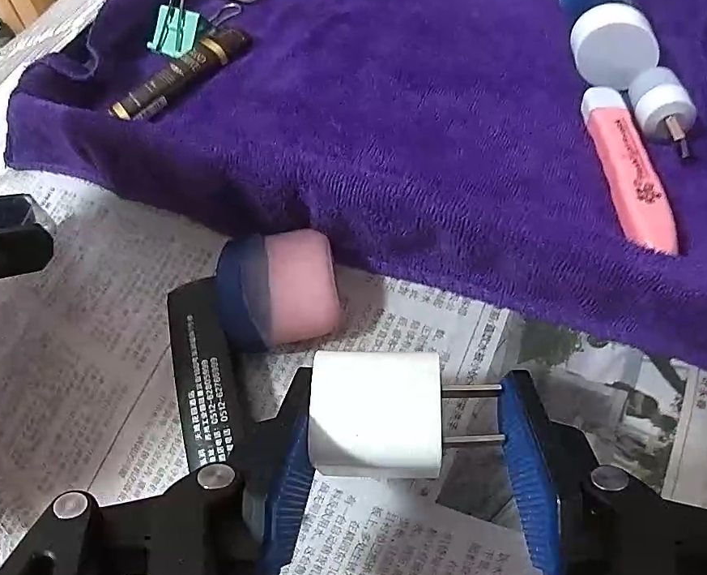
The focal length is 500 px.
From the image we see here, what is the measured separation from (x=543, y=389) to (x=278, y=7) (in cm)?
23.6

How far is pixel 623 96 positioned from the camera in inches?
6.66

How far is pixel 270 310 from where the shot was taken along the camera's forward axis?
14.1 centimetres

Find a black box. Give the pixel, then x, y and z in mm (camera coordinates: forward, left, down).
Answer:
(206, 377), at (140, 43, 26)

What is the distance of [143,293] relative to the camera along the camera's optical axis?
0.173m

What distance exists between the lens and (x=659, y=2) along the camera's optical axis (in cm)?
18.7

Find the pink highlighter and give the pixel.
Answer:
(635, 170)

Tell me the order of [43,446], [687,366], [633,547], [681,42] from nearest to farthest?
[633,547] < [687,366] < [43,446] < [681,42]

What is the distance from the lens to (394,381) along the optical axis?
105mm

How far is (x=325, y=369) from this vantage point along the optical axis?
10.9 centimetres

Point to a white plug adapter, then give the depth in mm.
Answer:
[376, 418], 102 mm

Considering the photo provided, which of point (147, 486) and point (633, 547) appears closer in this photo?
point (633, 547)

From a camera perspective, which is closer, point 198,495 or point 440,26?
point 198,495

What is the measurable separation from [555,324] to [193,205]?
130mm

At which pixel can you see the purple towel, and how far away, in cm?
[404,93], 19.1 cm

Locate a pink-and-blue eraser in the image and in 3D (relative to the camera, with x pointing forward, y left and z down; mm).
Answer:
(283,288), at (143, 20, 0)

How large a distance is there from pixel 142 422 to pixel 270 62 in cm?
16.7

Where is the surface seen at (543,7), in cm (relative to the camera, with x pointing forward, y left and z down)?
(20.7, -9.2, -14.0)

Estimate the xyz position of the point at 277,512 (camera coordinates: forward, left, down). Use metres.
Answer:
(0.077, 0.013, 0.037)

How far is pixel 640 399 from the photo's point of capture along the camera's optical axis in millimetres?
124

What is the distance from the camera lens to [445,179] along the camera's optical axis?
167 mm

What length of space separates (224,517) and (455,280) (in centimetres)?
9.4
